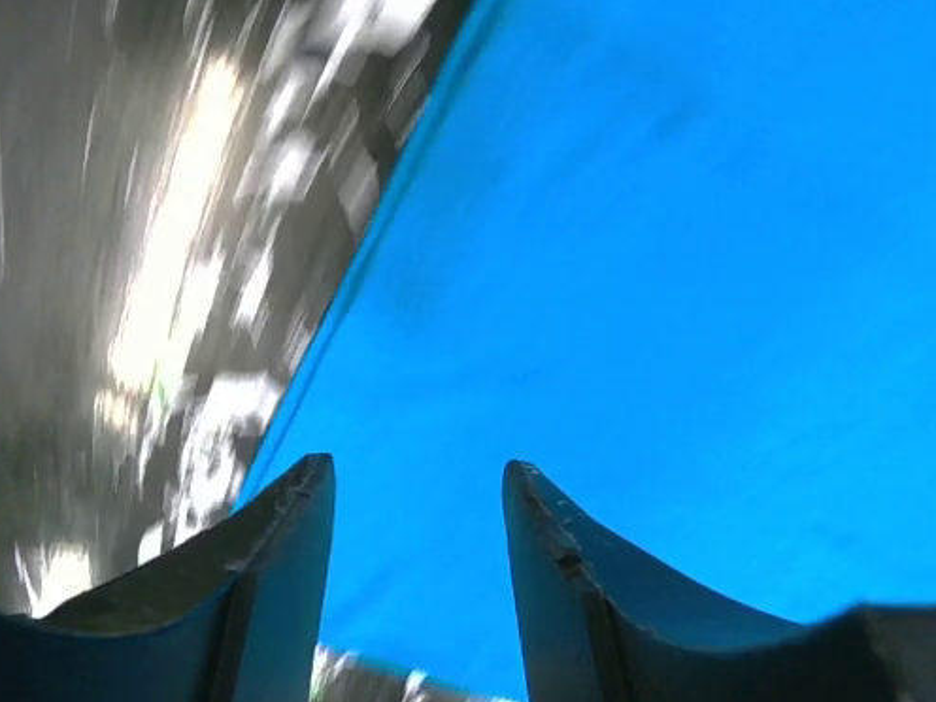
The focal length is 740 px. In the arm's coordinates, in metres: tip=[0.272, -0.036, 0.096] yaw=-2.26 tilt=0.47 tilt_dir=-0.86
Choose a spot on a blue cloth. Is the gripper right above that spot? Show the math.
Blue cloth: at (699, 259)
Spot straight below the gripper: (397, 326)
Gap right in the image ≈ 0.095 m
Gap up in the image ≈ 0.023 m
Image right, in the arm's axes = (cos(yaw), sin(yaw)) = (cos(-2.26), sin(-2.26)) = (-0.636, -0.772)
Image up, in the arm's axes = (-sin(yaw), cos(yaw)) = (0.772, -0.636)
Move = gap right × image right + gap up × image up = 0.095 × (-0.636, -0.772) + 0.023 × (0.772, -0.636) = (-0.043, -0.088) m
New position = tip + move = (0.272, -0.036) + (-0.043, -0.088) = (0.229, -0.124) m
Distance to move = √((-0.043)² + (-0.088)²) = 0.098 m
Lined up (within 0.02 m)? 0.098 ≥ 0.02, so no
